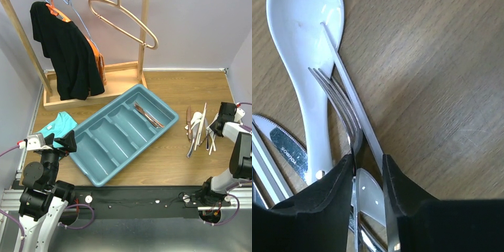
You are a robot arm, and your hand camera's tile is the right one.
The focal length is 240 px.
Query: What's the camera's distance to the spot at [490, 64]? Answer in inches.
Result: approximately 5.6 in
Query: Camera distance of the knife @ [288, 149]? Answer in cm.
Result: approximately 16.5 cm
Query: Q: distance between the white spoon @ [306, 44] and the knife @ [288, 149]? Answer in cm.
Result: approximately 7.2 cm
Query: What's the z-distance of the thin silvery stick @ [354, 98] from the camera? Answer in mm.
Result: approximately 152 mm
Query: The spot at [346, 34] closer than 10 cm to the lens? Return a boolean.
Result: false
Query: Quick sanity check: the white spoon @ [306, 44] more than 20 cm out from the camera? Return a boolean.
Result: false
